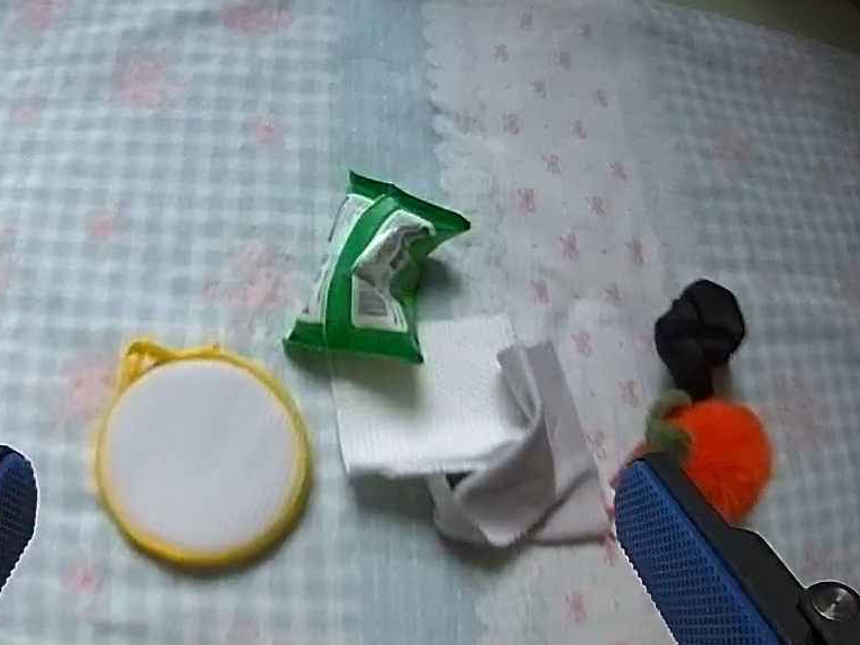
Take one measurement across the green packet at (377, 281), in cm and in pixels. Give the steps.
True size: about 9.1 cm
Endpoints: (353, 351), (409, 194)
Apparent size = sqrt((409 - 353)^2 + (351 - 194)^2) = 167 px
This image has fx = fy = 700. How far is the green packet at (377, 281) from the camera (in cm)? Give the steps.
Depth = focal length * true size / apparent size = 700 * 9.1 / 167 = 38.1 cm
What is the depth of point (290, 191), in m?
0.410
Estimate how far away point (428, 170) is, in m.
0.424
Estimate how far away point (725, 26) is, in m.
0.504
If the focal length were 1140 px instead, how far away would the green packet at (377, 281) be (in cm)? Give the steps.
Depth = focal length * true size / apparent size = 1140 * 9.1 / 167 = 62.1 cm
